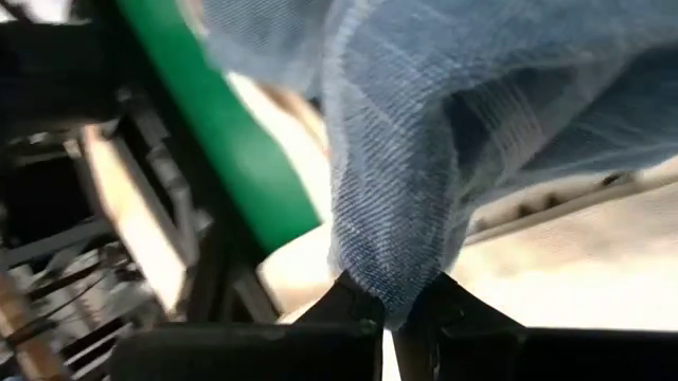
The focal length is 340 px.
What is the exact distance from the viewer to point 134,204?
11.50 inches

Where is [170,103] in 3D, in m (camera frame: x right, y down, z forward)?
(-0.109, -0.058, 0.217)

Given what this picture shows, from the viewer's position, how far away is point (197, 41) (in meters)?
0.19

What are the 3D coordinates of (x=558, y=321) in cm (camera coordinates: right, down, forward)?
(8.6, 5.0, 13.4)

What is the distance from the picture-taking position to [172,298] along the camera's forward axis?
1.028 ft

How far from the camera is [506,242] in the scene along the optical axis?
136mm

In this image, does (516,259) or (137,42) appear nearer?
(516,259)

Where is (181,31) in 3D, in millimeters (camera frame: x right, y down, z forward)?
(-93, -95, 198)

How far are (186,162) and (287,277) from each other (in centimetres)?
9.5

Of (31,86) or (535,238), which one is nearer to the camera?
(535,238)

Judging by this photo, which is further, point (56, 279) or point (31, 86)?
point (56, 279)

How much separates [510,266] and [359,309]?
0.10 metres

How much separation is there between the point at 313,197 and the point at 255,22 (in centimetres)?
8.9

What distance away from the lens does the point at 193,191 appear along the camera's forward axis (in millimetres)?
211

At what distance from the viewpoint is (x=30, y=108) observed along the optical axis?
179 millimetres

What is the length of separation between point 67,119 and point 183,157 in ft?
0.22

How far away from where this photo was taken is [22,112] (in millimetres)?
178

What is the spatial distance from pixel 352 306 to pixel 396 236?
0.069ft

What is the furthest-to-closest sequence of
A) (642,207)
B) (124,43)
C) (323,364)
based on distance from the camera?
(124,43), (642,207), (323,364)

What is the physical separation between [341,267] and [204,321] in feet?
0.46

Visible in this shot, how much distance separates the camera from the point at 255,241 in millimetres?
225

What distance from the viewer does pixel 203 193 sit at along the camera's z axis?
21.4cm

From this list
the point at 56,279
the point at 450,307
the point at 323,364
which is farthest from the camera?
the point at 56,279
